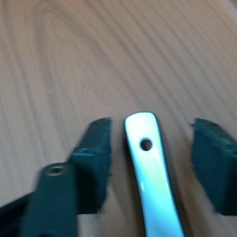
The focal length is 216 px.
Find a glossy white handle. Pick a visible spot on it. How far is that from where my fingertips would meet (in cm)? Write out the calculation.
Where the fingertips would meet: pixel (147, 131), depth: about 11.2 cm
Glossy white handle: pixel (151, 173), depth: about 9.8 cm
Ahead = object depth - fingertip depth = 9.8 - 11.2 = -1.4 cm
Right of the fingertips: about 0.1 cm
Down from the fingertips: about 1.8 cm
Distance = sqrt(ahead^2 + right^2 + down^2) = sqrt((-1.4)^2 + 0.1^2 + 1.8^2) = 2.3 cm
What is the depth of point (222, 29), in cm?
13.8
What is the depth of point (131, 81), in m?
0.13
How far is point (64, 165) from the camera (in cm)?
6.7
